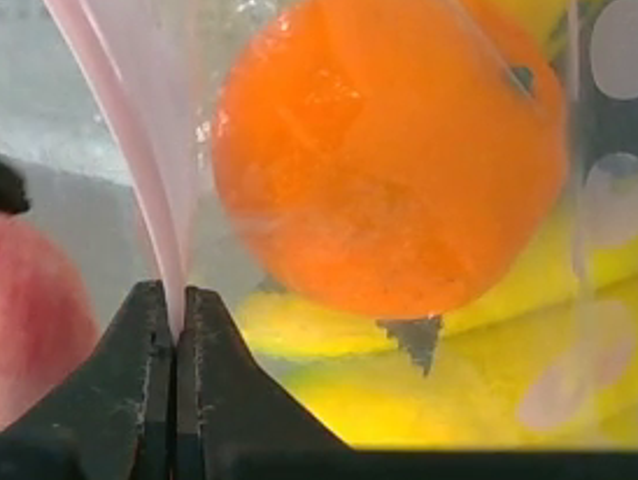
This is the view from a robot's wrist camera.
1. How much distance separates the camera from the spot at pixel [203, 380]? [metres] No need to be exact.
The depth of the spot at pixel [203, 380] is 0.10 metres.
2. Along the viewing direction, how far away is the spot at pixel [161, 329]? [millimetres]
The range from the camera to the spot at pixel [161, 329] is 117 millimetres.
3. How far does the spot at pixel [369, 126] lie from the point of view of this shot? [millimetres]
In camera coordinates, the spot at pixel [369, 126] has a depth of 191 millimetres.
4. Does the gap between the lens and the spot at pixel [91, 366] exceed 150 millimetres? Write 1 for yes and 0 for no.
0
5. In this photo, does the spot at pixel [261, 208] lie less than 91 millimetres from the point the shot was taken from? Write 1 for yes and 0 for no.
0
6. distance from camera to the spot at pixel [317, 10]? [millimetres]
Seen from the camera, the spot at pixel [317, 10] lies at a depth of 191 millimetres.
